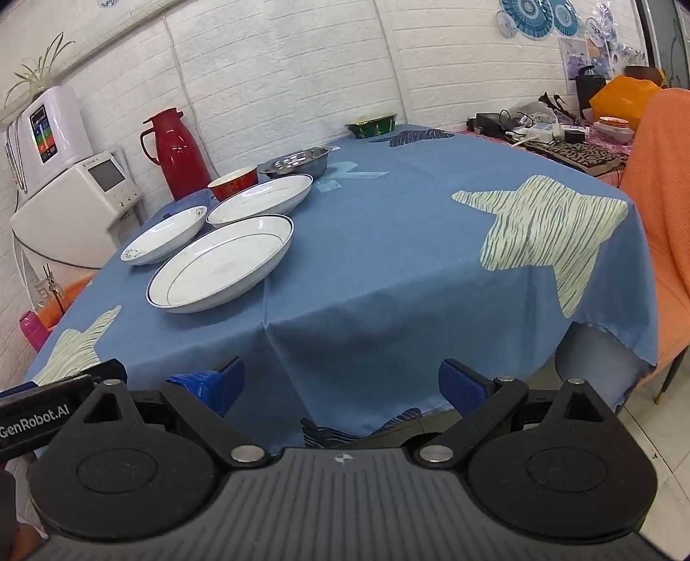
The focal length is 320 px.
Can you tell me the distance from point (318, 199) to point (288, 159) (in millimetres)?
223

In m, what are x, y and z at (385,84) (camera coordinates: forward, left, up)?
(0.925, -0.131, 0.658)

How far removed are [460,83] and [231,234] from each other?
1.030 m

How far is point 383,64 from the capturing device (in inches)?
34.94

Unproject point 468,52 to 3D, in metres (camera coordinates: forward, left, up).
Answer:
(0.892, -0.446, 0.836)

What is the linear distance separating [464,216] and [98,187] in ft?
3.097

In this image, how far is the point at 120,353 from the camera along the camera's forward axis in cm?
26.5

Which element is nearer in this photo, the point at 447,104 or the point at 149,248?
the point at 149,248

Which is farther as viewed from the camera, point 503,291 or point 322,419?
point 322,419

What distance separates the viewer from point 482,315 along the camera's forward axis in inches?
10.36

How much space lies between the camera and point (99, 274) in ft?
1.746

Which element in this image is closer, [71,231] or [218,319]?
[218,319]

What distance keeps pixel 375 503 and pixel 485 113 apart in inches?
47.58

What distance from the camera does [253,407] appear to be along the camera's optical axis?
26.2 centimetres

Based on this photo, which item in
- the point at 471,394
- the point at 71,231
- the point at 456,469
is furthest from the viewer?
the point at 71,231

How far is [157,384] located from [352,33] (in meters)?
1.083

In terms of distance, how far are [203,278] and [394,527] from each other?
0.344 metres

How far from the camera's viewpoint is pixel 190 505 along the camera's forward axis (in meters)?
0.038

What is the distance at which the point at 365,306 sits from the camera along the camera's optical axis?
248mm

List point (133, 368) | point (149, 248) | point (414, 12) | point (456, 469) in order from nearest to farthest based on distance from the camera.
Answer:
point (456, 469), point (133, 368), point (149, 248), point (414, 12)

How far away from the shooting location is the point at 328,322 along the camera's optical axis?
0.812 feet

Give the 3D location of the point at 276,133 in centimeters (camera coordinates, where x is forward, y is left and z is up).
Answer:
(94.8, 22.5, 48.0)

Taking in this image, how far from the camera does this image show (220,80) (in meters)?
0.820
